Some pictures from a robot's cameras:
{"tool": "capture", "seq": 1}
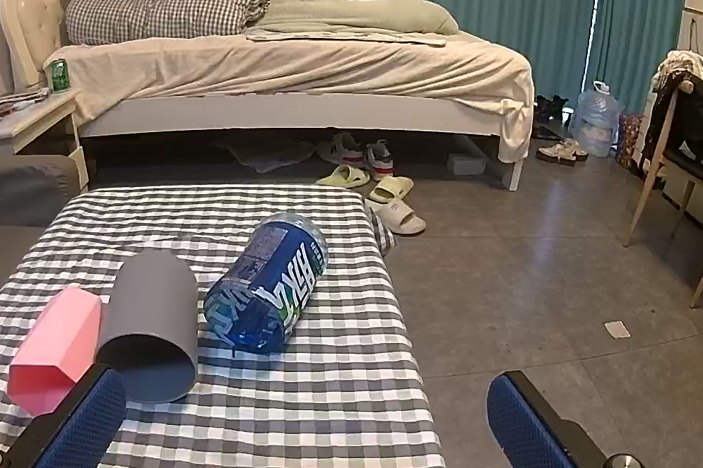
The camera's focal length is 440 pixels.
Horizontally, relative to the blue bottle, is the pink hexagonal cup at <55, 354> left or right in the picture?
left

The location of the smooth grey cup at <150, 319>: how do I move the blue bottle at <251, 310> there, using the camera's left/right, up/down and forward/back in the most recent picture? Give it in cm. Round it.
left 6 cm, then down 0 cm, then back 4 cm

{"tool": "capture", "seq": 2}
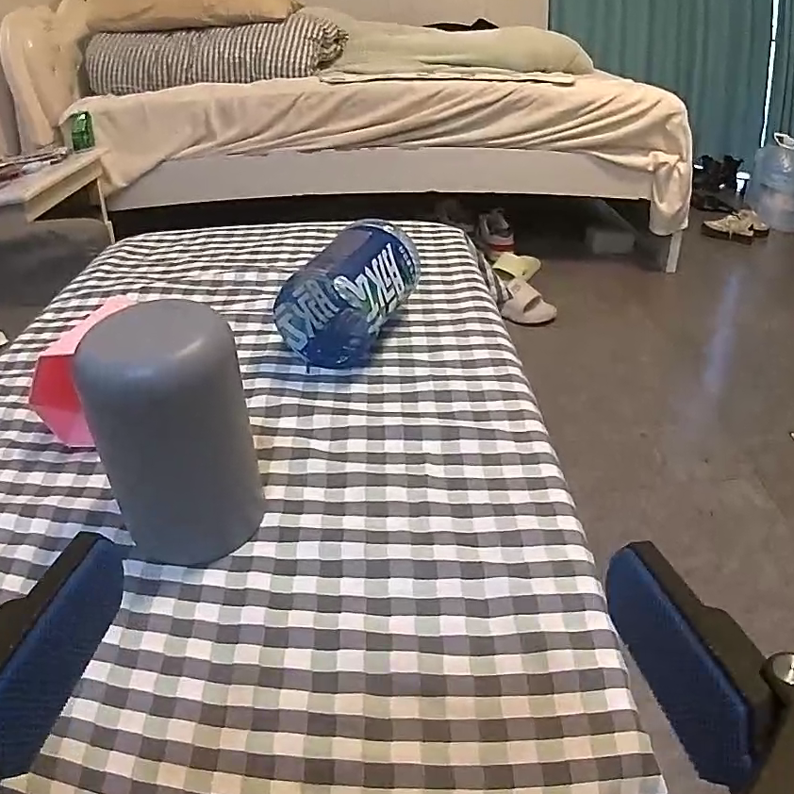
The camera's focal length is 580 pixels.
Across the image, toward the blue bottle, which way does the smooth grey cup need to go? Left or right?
right

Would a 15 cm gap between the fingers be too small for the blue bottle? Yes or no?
no

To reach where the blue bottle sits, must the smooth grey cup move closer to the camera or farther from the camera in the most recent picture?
farther

